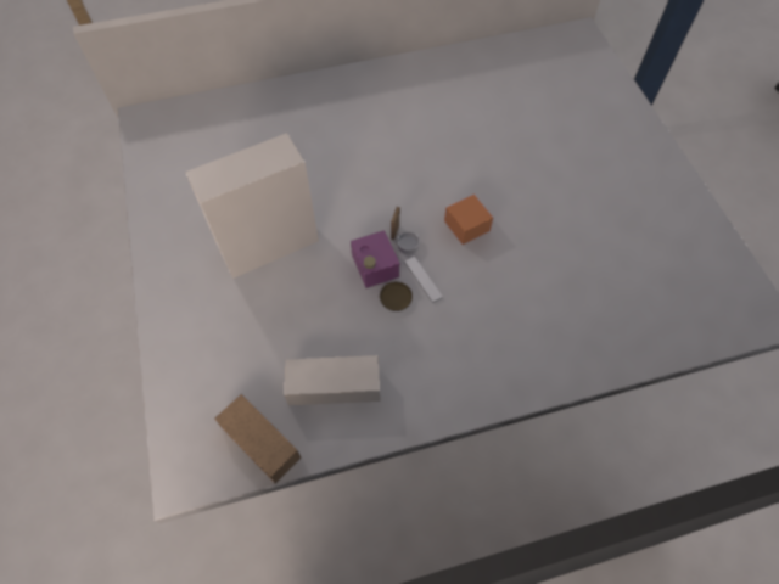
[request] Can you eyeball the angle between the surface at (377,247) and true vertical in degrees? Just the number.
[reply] 90
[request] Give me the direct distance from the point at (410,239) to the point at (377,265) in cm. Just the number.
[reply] 11
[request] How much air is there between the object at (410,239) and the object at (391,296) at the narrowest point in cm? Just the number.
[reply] 6
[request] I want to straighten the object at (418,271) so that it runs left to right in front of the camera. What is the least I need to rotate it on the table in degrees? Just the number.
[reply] 60
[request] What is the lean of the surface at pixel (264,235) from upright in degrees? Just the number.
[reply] 0
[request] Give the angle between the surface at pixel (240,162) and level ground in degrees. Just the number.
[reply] 0
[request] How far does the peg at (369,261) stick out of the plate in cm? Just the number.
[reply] 1
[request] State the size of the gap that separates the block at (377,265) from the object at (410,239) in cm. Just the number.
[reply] 2
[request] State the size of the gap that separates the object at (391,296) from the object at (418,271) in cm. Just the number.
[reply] 2
